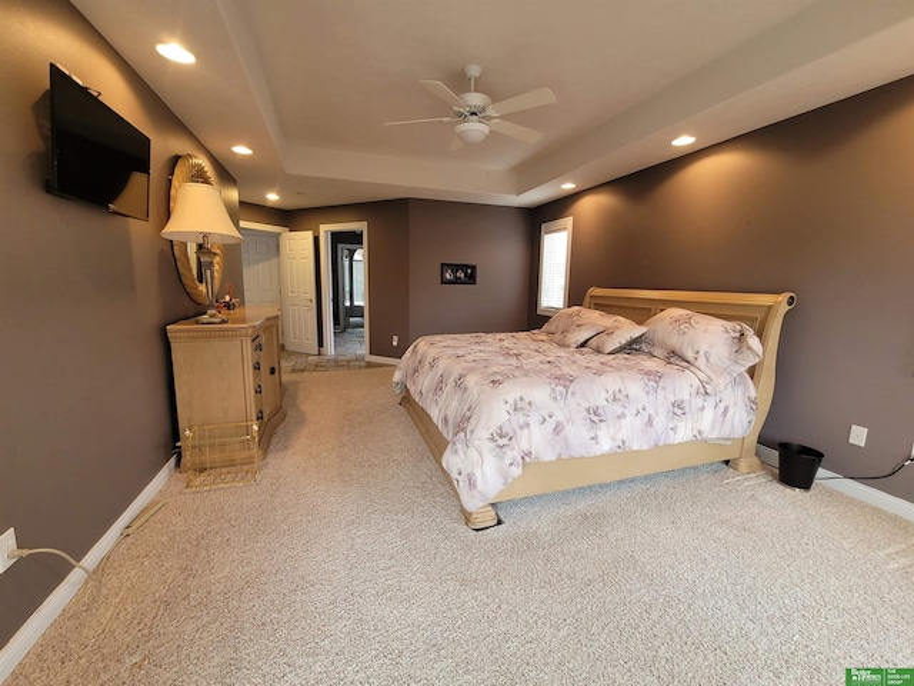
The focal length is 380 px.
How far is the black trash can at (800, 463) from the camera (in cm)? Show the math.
Opposite edges: (800, 444), (800, 489)
Physical size ≈ 28.5 cm
Apparent size = 489 - 444 = 45 px
Distance = focal length × physical size / apparent size = 380 × 28.5 / 45 = 240.7 cm
